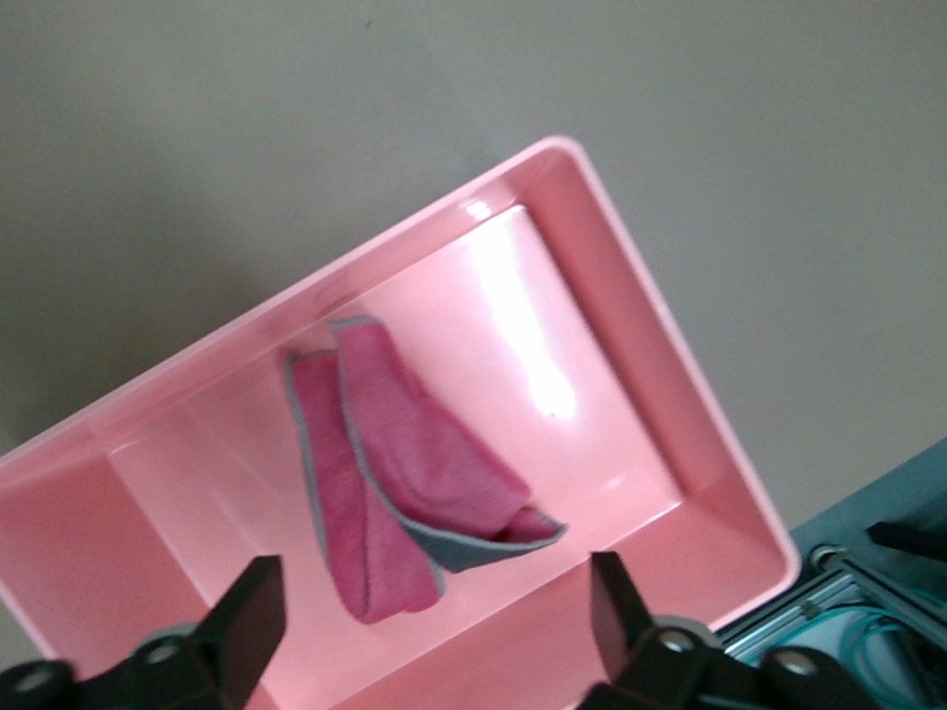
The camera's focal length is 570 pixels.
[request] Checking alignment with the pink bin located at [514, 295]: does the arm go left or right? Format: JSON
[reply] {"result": "right"}
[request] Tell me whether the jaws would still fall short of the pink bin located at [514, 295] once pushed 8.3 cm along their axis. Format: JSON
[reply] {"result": true}
